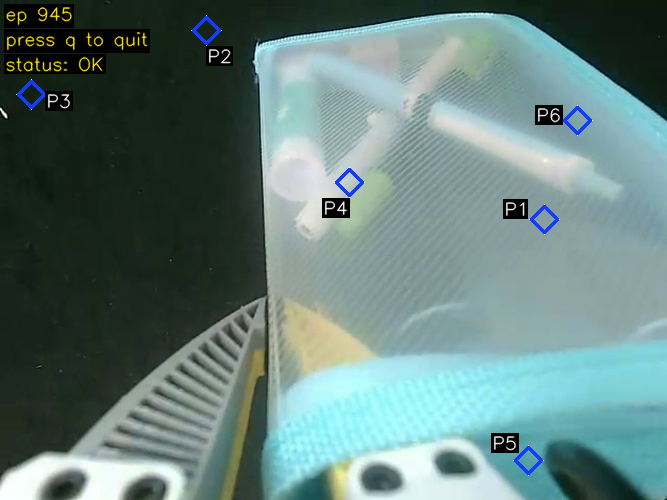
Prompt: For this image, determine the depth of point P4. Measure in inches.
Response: Along the camera's viewing axis, point P4 is 7.9 inches out.

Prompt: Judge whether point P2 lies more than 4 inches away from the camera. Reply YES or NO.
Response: YES

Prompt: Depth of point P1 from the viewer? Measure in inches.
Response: From the lens, point P1 is about 7.8 inches away.

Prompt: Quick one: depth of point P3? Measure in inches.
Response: From the viewpoint of this photo, point P3 is 10.0 inches away.

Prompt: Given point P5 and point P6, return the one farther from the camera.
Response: Comparing point P6 and point P5, the more distant object is point P6.

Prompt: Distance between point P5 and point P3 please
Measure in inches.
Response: A string stretched from point P5 to point P3 would measure 11.1 inches.

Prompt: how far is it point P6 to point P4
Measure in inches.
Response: From point P6 to point P4 it is 3.9 inches.

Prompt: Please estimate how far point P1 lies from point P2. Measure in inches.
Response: distance from point P1 to point P2 is roughly 7.4 inches

